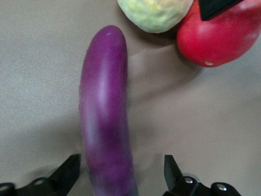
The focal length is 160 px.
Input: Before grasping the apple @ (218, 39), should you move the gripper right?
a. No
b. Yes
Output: b. Yes
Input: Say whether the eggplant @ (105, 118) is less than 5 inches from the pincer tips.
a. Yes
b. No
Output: a. Yes
